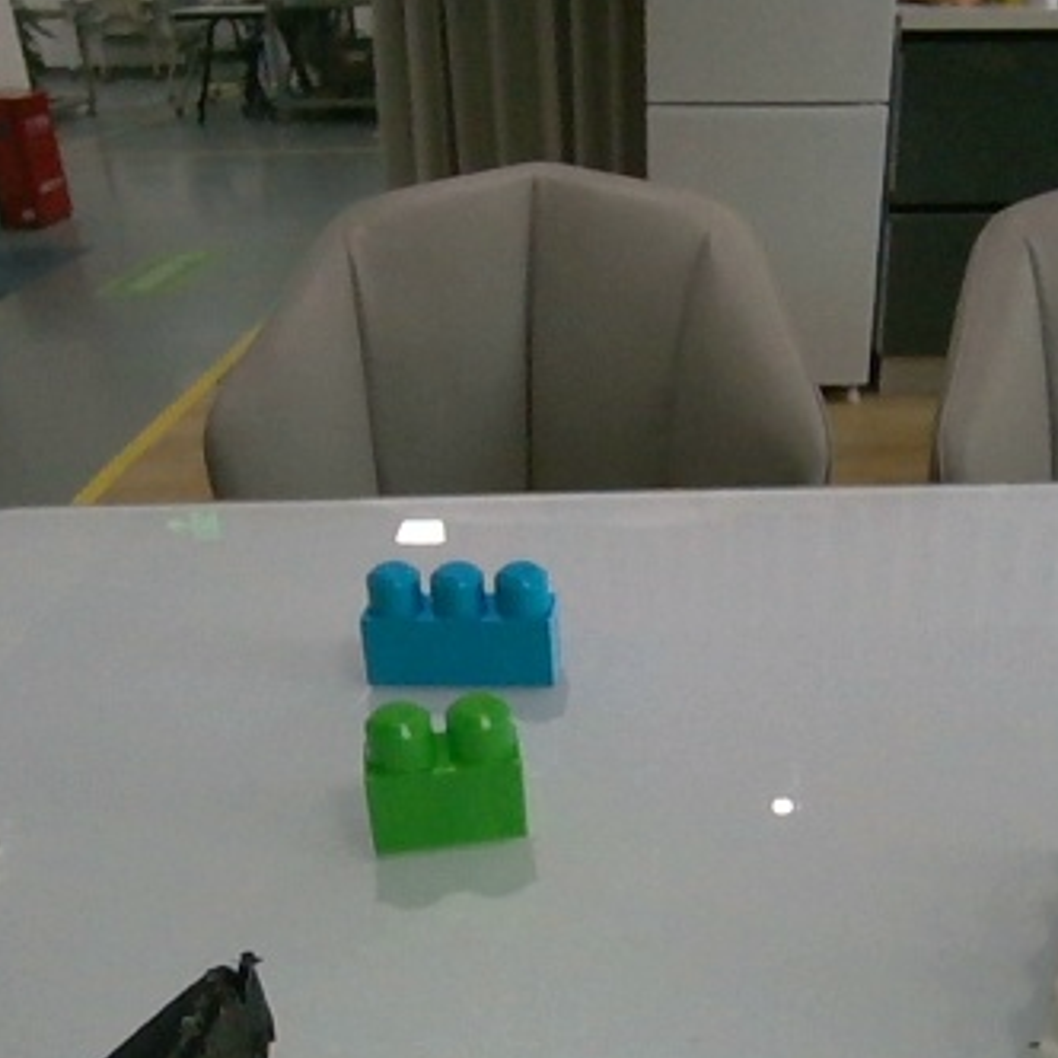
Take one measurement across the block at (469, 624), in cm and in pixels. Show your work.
Physical span ≈ 9.7 cm
Edge pixels: (361, 624), (556, 624)
Apparent span = 556 − 361 = 195 px
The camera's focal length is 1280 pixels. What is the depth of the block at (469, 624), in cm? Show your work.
Distance = focal length × physical span ÷ apparent span = 1280 × 9.7 ÷ 195 = 63.7 cm
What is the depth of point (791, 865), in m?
0.52
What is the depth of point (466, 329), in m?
1.04
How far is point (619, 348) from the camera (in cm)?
101.1
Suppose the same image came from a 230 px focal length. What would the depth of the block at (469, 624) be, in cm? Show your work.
Distance = focal length × physical span ÷ apparent span = 230 × 9.7 ÷ 195 = 11.4 cm
